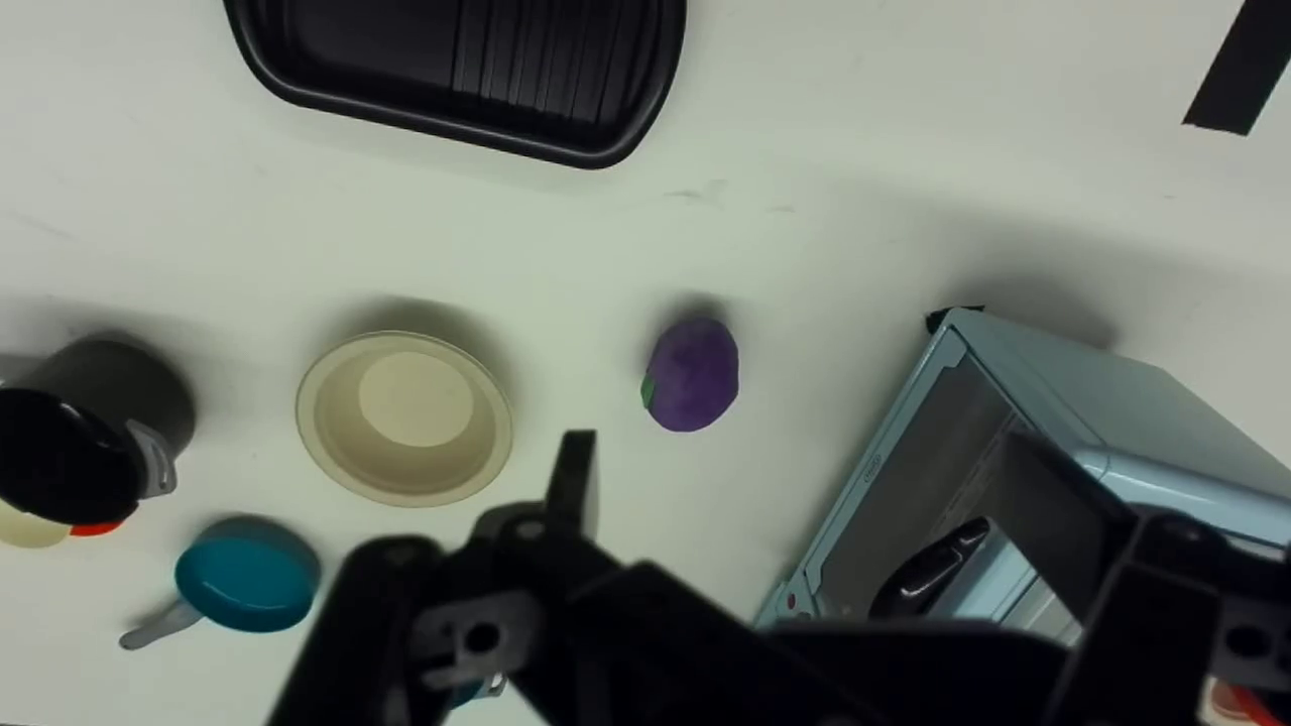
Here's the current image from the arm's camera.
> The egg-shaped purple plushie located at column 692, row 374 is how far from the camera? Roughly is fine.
51 centimetres
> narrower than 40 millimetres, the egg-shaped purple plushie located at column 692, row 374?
No
